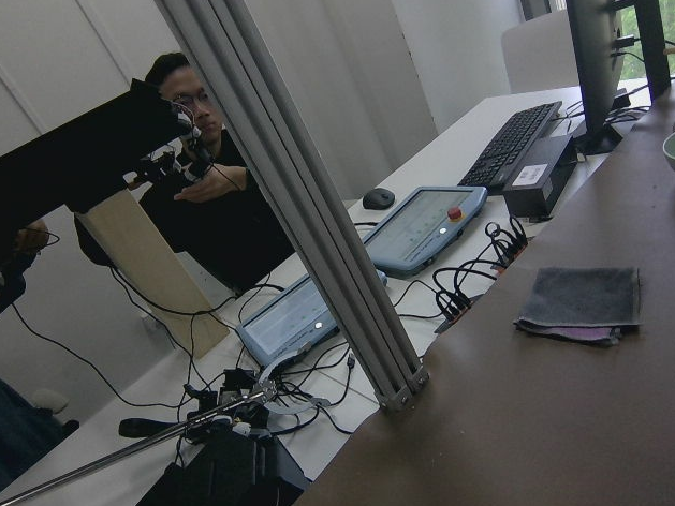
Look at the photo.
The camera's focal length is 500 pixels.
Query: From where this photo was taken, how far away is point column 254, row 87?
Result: Approx. 14.9 in
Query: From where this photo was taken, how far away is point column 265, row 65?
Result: Approx. 14.9 in
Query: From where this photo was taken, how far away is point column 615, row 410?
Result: Approx. 16.8 in
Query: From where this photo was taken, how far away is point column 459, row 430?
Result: Approx. 18.5 in
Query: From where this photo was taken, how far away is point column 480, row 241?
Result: Approx. 33.3 in
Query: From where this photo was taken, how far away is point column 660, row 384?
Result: Approx. 16.8 in
